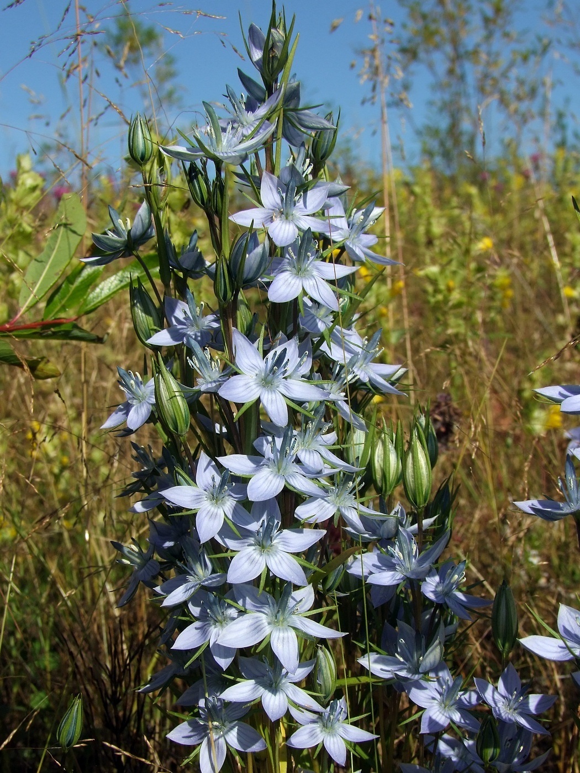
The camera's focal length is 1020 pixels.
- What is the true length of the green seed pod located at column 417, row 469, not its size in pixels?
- 2.2 centimeters
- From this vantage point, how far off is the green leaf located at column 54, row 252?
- 33.8 centimeters
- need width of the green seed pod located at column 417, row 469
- 0.7 centimeters
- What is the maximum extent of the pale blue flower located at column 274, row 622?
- 2.7 centimeters
